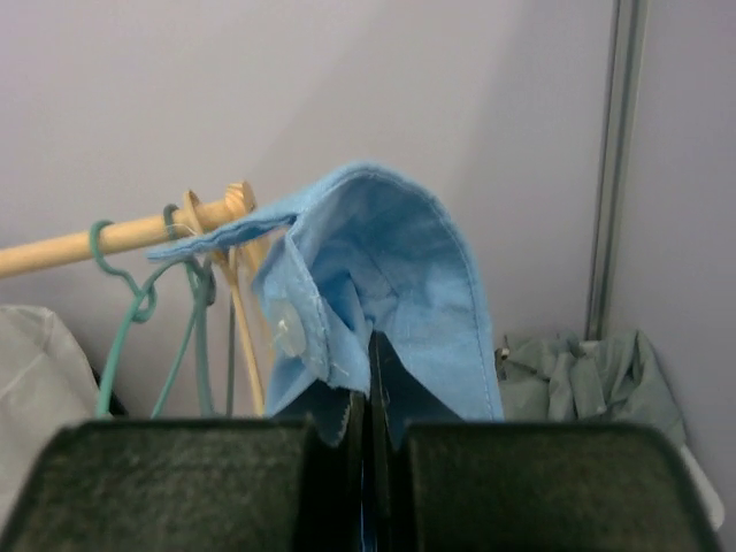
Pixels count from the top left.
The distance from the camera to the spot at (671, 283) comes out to 61.4cm.
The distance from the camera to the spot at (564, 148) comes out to 67.5cm.
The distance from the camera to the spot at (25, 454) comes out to 53.4cm.
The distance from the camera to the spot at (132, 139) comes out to 62.0cm.
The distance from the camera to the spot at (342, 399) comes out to 8.8cm.
